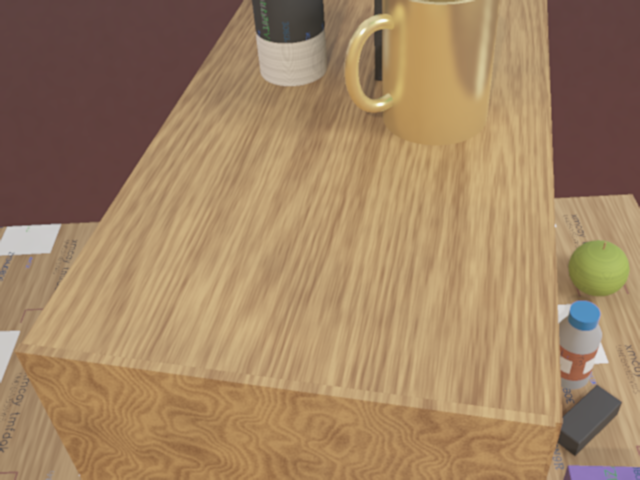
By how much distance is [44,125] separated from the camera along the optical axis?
2596 millimetres

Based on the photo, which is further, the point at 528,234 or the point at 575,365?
the point at 575,365

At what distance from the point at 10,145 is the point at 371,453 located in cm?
239.8

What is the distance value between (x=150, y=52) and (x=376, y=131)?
257.7 cm

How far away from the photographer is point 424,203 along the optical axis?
0.509m

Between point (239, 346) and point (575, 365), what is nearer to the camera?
point (239, 346)

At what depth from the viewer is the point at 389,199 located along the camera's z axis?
51.5 centimetres

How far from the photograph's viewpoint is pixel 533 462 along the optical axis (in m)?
0.396

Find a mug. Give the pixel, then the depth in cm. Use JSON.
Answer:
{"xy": [430, 67], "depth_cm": 51.6}

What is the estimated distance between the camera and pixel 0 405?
0.825 m

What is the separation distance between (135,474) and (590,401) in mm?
477

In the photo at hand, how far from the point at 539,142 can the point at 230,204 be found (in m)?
0.237

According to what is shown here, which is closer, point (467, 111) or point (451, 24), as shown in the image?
point (451, 24)

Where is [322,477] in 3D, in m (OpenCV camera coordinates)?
(0.002, 0.147, 0.454)

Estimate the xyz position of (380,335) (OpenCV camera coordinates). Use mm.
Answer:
(35, 55, 424)

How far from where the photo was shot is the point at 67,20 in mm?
3226

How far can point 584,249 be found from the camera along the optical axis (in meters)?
0.873

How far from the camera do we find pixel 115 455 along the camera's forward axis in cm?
49.1
